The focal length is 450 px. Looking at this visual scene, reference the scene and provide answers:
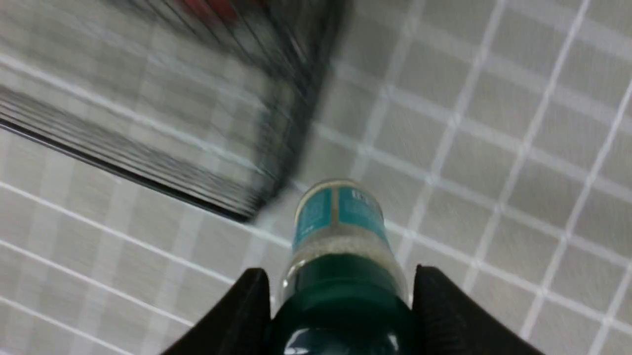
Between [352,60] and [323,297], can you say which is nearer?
[323,297]

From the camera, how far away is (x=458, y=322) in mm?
86

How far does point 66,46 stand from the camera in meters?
0.340

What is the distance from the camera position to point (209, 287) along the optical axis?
35.4 centimetres

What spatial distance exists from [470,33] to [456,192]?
11.1 cm

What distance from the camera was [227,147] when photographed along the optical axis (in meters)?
0.339

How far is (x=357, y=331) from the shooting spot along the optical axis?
3.89 inches

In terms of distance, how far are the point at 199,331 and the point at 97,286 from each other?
1.074 ft

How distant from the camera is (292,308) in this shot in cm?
10.3

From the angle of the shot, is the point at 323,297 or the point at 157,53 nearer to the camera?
the point at 323,297

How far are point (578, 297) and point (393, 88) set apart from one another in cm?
20.2

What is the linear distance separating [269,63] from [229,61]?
0.095 feet

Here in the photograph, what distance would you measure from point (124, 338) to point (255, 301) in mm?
322

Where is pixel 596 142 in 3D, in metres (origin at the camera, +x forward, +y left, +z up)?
(0.315, -0.190, 0.030)

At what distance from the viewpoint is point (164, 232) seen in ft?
1.161

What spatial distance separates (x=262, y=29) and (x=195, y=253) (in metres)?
0.178

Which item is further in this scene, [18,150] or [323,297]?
[18,150]

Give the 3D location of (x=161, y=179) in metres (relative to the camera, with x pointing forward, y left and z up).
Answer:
(0.348, 0.127, 0.005)

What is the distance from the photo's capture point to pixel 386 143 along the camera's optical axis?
0.327m

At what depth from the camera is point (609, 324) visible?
0.325m

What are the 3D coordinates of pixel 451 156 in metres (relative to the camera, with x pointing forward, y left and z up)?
(0.324, -0.091, 0.021)
